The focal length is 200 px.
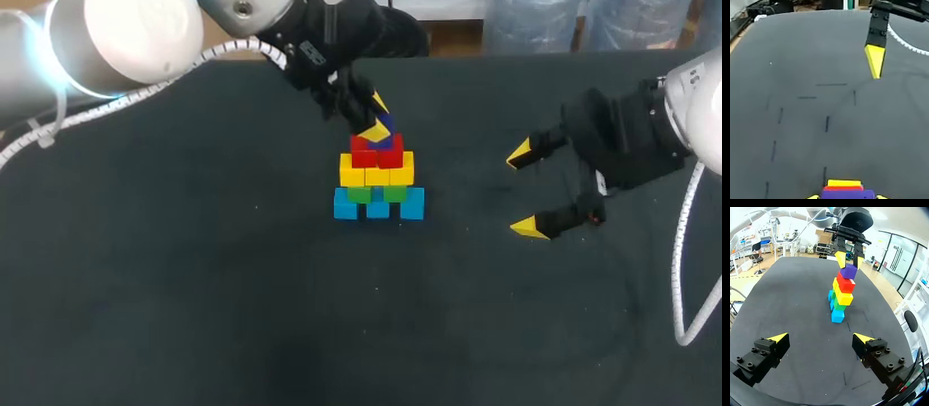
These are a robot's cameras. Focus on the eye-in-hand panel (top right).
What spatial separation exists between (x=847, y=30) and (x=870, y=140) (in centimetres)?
34.6

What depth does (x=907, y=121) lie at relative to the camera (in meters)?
0.310

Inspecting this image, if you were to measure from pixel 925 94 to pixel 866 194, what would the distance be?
12.02 inches

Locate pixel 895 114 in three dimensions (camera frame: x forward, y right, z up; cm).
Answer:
(32.2, 11.3, -2.4)

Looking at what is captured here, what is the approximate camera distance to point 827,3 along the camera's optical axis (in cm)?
223.5

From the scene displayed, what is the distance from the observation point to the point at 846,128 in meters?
0.311

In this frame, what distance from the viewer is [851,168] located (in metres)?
0.264

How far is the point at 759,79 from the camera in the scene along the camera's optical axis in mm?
413

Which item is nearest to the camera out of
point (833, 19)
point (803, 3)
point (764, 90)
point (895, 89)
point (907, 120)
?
point (907, 120)

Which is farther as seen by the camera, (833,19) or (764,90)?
(833,19)

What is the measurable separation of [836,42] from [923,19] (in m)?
0.284

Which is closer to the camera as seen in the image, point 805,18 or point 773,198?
point 773,198

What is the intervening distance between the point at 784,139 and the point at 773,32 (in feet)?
1.231

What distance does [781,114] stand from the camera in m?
0.341

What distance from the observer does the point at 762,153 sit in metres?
0.290

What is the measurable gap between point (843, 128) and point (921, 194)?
16.0 cm

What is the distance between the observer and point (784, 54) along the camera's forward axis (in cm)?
46.7

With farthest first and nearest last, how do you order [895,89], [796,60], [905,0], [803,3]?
[803,3], [796,60], [895,89], [905,0]

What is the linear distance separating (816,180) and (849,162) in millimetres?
55

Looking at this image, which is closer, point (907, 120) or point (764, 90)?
point (907, 120)

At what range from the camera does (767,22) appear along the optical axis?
613 millimetres

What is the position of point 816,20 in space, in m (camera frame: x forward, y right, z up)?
(0.580, -0.044, 0.249)

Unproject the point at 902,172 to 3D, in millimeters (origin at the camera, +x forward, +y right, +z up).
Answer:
(252, 105, -104)
